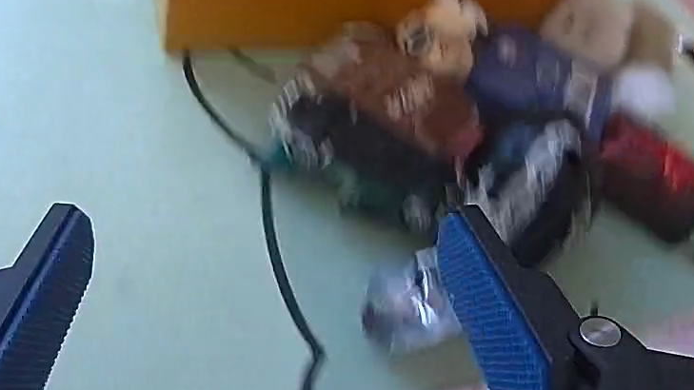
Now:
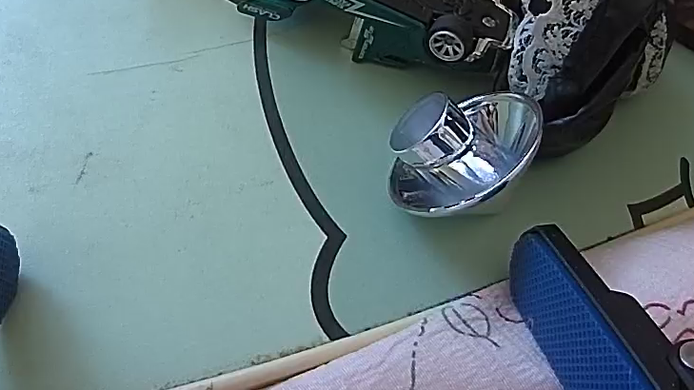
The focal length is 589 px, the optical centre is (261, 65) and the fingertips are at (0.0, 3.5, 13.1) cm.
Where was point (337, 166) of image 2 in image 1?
[323, 300]
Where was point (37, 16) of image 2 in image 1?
[74, 140]
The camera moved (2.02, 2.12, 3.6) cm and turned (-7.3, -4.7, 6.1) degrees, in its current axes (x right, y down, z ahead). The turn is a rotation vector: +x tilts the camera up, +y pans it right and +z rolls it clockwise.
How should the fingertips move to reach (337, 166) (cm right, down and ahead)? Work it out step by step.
Same point in image 1: (323, 300)
Lens distortion: large, but it mostly cancels out here
Without the rotation = (323, 300) rotated by (7.3, 4.7, -6.1) degrees = (389, 209)
Parallax in x = 389 - 337 = 52 px
Pixels from centre = 389 - 261 = 128 px
Depth = (focal length * move right - pixels from centre * move ahead) / parallax = (589 * 2.02 - 128 * 3.6) / 52 = (1189.78 - 460.8) / 52 = 728.98 / 52 = 14.0 cm
Right of the camera = (x - centre x) * depth / focal length = (337 - 261) * 14.0 / 589 = 1.8 cm
Down from the camera = (y - centre y) * depth / focal length = (166 - 65) * 14.0 / 589 = 2.4 cm
From the fingertips = (right, down, depth) - fingertips = (1.8, 2.4, 14.0) - (0.0, 3.5, 13.1) = (1.8, -1.1, 0.9) cm
Is that point where the fingertips would close? maybe
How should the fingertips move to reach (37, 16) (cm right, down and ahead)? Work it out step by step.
Same point in image 1: (74, 140)
Lens distortion: small
Without the rotation = (74, 140) rotated by (7.3, 4.7, -6.1) degrees = (132, 80)
Parallax in x = 132 - 37 = 95 px
Pixels from centre = 132 - 261 = -129 px
Depth = (focal length * move right - pixels from centre * move ahead) / parallax = (589 * 2.02 - (-129) * 3.6) / 95 = (1189.78 - (-464.4)) / 95 = 1654.18 / 95 = 17.4 cm
Right of the camera ~ -7.0 cm
Down from the camera ~ -1.5 cm
From the fingertips = (right, down, depth) - fingertips = (-7.0, -1.5, 17.4) - (0.0, 3.5, 13.1) = (-7.0, -5.0, 4.3) cm
Is that point where the fingertips would close? no
